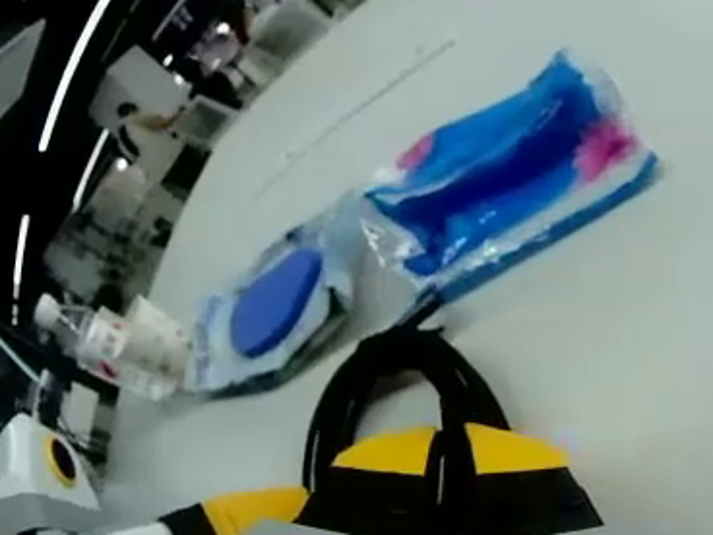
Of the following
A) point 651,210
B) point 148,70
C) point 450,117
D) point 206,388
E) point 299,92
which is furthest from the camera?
point 148,70

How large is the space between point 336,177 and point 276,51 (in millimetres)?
2458

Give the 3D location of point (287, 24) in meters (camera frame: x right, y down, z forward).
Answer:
(-0.500, -1.492, 2.230)

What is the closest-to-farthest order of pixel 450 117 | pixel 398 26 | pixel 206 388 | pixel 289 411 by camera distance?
pixel 289 411 → pixel 450 117 → pixel 206 388 → pixel 398 26

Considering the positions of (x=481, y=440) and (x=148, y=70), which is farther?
(x=148, y=70)

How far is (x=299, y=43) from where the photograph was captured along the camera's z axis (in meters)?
2.337

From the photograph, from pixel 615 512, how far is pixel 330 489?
0.087 m

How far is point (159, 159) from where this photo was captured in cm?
286.3

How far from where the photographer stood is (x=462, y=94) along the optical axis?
272 millimetres

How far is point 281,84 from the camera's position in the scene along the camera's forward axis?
88.7 centimetres

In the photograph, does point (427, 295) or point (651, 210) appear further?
point (427, 295)

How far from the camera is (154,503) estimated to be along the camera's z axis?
0.334m

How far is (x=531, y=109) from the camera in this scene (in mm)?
165

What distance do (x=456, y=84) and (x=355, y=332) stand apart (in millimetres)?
202

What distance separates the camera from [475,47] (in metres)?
0.296

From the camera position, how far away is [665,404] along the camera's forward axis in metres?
0.095

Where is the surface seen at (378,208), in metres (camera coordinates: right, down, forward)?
(0.011, -0.031, 0.212)

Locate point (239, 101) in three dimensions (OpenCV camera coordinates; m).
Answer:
(-0.910, -1.183, 2.774)

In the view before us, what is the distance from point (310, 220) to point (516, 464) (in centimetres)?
27.7

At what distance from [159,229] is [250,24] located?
2.546 m

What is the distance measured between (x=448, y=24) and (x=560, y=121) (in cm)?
28.3

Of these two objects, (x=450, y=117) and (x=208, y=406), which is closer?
(x=450, y=117)

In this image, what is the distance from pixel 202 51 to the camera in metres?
3.005
